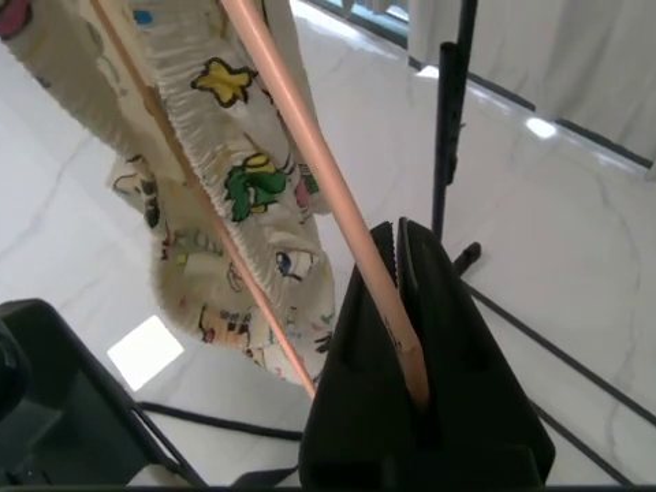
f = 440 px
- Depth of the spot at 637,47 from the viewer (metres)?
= 1.160
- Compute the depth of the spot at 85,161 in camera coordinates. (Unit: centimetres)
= 162.6
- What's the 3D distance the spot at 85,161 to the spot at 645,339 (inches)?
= 72.5
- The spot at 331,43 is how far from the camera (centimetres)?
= 186.9
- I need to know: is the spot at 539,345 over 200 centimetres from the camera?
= Nope.
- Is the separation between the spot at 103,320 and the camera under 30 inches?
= Nope.
